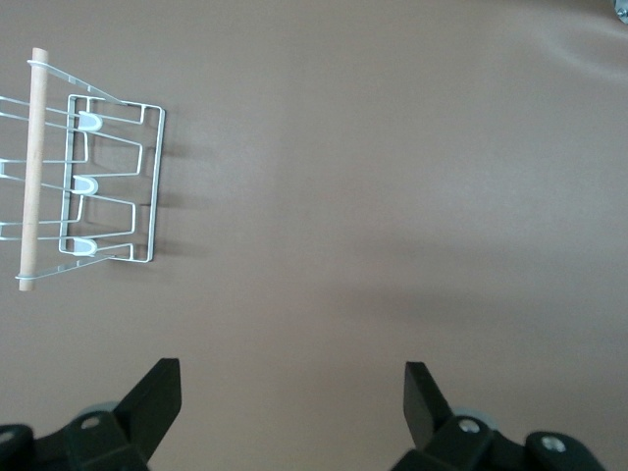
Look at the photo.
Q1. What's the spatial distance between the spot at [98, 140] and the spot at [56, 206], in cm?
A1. approx. 11.5 cm

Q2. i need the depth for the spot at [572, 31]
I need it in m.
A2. approx. 0.552 m

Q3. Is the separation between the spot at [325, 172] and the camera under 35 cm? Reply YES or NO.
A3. NO

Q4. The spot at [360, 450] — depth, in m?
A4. approx. 0.607 m

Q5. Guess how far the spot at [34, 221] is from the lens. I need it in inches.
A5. approx. 15.5 in

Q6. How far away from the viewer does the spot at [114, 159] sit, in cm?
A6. approx. 54.8 cm

